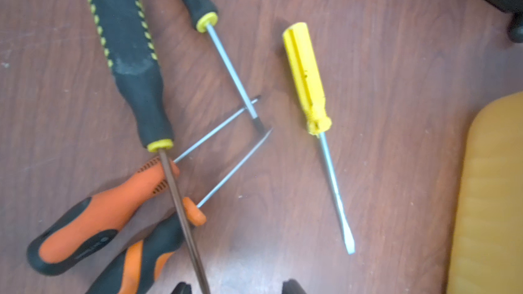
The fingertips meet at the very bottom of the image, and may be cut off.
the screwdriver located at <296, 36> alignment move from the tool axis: Right by 37 mm and up by 99 mm
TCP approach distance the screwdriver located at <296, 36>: 93 mm
